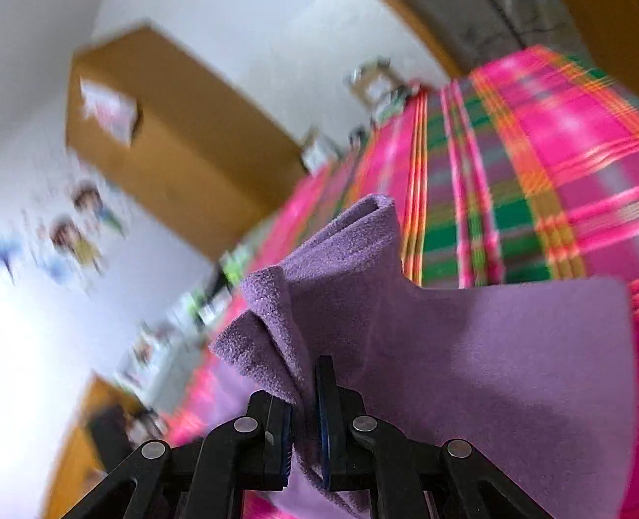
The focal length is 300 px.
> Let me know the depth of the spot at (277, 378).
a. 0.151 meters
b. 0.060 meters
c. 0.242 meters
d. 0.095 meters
d
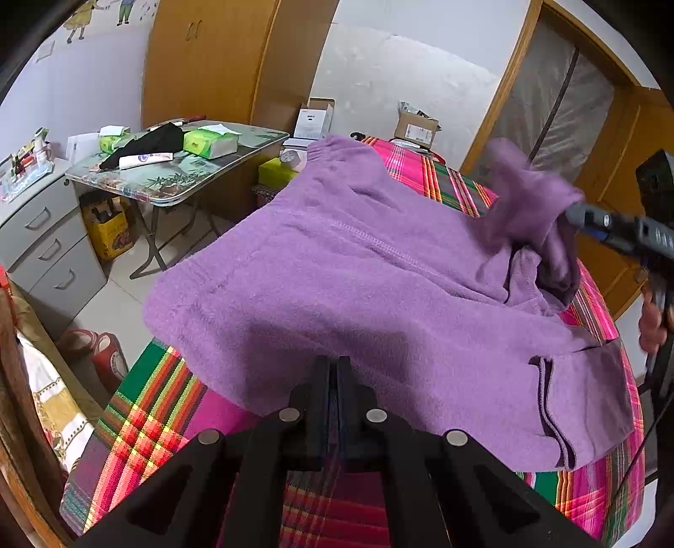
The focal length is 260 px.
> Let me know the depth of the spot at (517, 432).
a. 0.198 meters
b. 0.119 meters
b
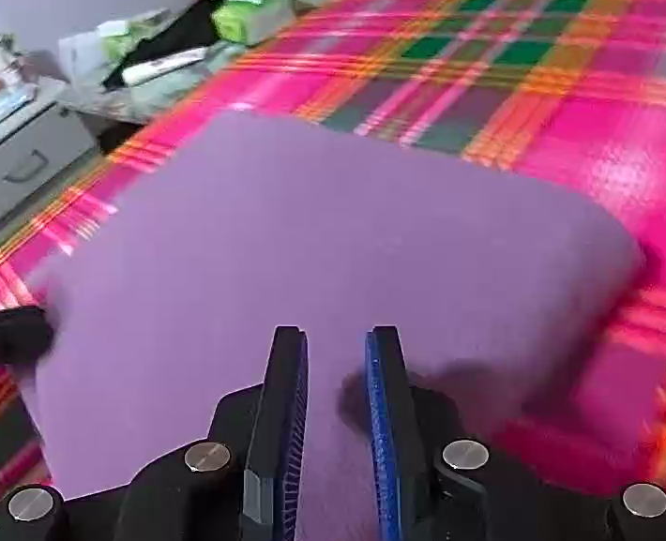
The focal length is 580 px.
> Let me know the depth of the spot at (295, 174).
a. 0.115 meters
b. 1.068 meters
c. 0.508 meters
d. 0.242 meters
d
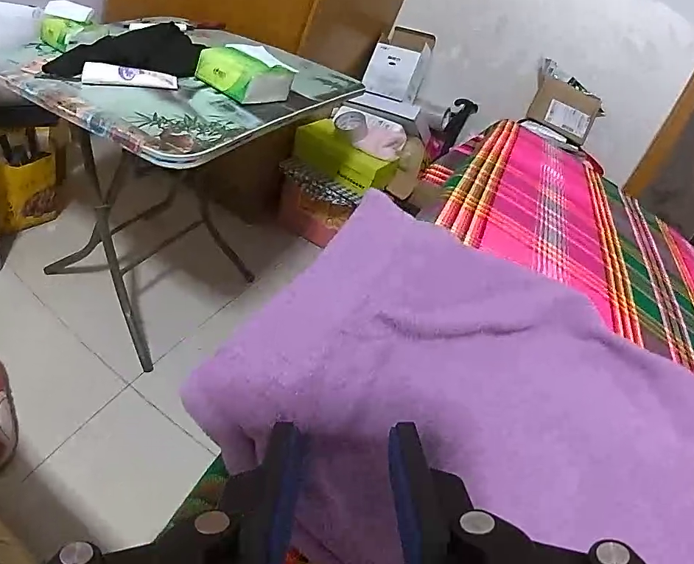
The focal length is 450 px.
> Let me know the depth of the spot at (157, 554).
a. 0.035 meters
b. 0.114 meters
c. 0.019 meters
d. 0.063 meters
d
